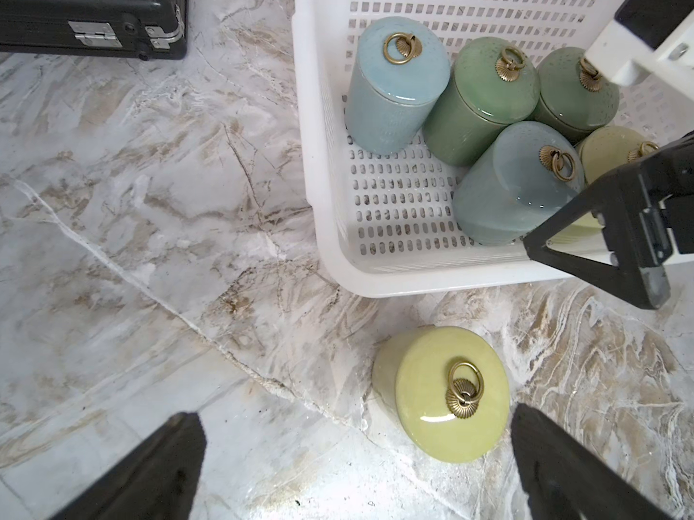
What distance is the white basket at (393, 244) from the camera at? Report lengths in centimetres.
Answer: 31.5
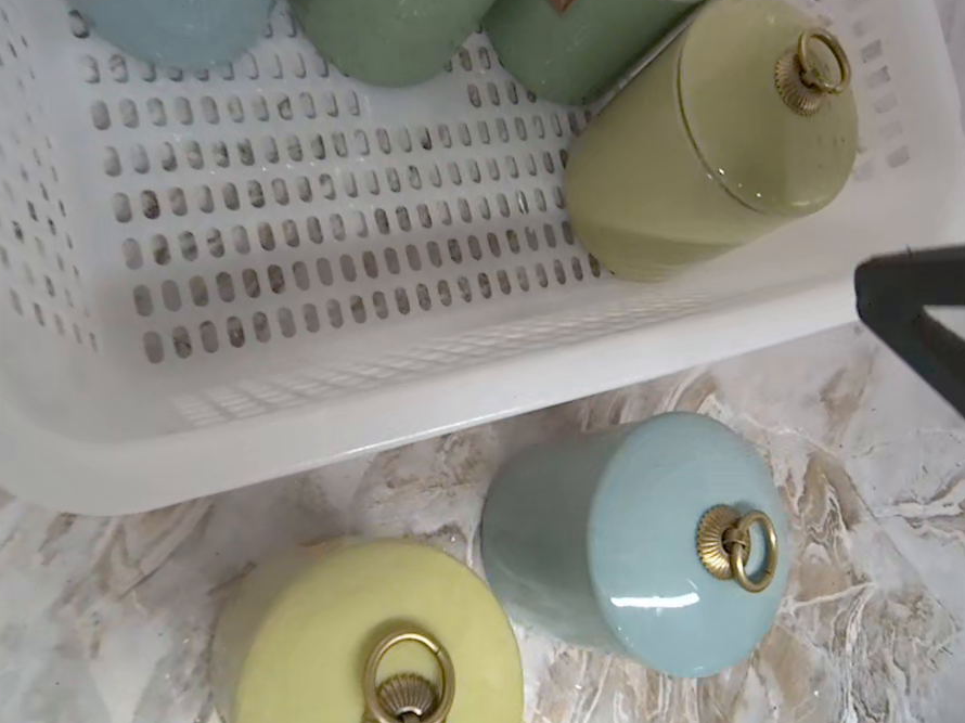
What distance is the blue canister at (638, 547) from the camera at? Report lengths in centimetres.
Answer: 21.9
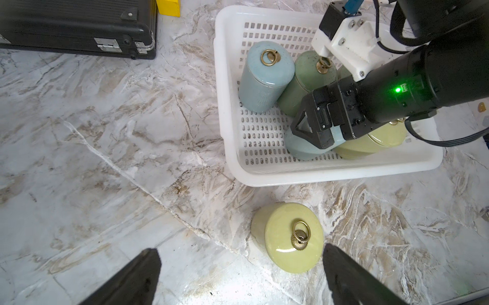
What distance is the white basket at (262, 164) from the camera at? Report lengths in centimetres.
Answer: 31.7
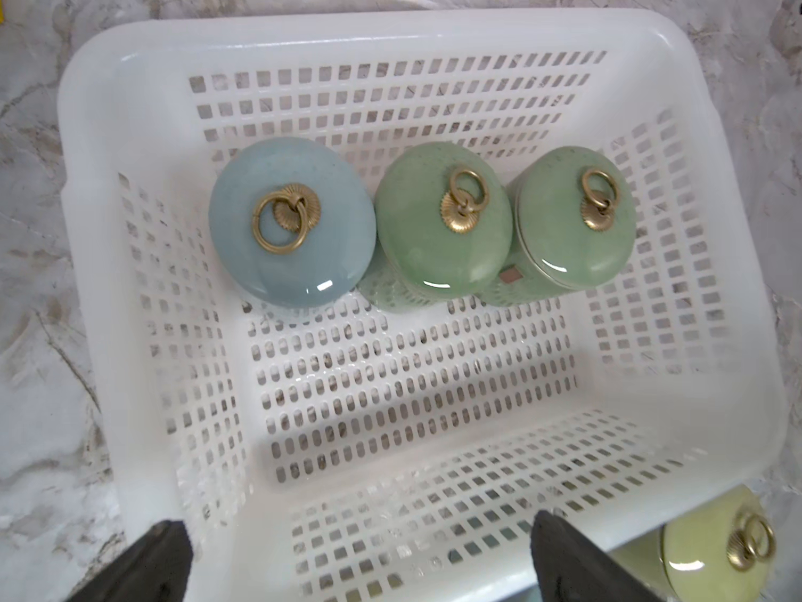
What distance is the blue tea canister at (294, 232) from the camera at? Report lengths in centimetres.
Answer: 16.0
